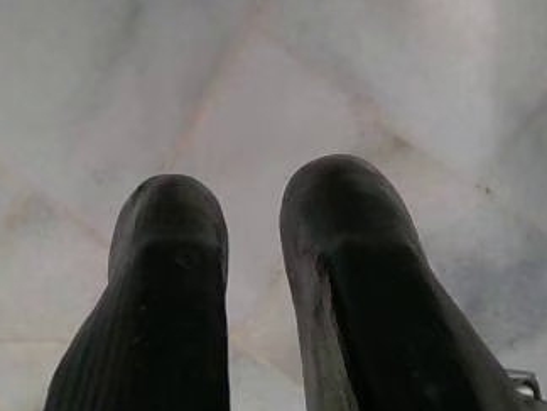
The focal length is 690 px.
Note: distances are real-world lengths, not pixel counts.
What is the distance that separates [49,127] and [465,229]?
0.419 meters

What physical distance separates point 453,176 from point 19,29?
0.460 meters

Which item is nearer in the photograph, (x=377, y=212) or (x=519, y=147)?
(x=377, y=212)

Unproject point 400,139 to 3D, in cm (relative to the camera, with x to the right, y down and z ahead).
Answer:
(12.1, -6.4, 68.9)

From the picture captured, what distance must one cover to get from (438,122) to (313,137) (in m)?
0.121

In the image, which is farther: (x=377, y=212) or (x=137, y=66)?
(x=137, y=66)

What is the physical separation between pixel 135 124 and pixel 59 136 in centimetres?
7.9

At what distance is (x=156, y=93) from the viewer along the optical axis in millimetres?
693

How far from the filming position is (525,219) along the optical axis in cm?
68.4

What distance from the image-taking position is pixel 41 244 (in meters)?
0.681

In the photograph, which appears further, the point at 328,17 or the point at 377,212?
the point at 328,17

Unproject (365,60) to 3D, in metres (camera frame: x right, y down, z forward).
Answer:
(0.089, -0.143, 0.694)

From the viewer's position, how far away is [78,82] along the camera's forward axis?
69.3 cm

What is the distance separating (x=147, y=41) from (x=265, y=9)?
124 mm

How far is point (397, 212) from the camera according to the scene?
8.8 centimetres

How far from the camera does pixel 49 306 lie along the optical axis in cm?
67.7

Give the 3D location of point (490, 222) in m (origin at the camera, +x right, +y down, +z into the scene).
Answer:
(0.203, 0.016, 0.683)

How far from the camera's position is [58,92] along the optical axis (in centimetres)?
69.2

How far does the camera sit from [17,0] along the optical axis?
0.699 m

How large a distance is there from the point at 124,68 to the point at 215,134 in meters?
0.116

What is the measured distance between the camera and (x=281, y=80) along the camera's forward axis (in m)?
0.693
